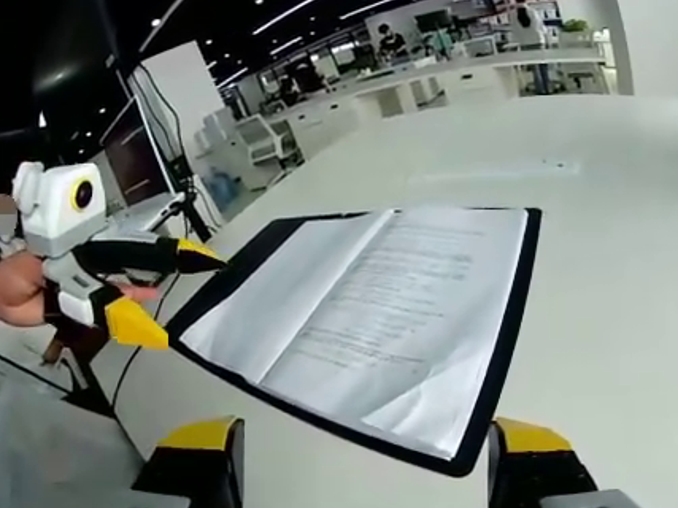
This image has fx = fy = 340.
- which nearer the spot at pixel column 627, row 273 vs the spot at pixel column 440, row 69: The spot at pixel column 627, row 273
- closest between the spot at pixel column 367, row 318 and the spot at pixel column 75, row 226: The spot at pixel column 75, row 226
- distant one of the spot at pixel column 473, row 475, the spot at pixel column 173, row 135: The spot at pixel column 173, row 135
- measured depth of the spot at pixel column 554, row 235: 304 mm
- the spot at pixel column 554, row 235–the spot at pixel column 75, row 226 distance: 450 mm
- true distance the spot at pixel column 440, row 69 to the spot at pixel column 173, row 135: 3417 mm
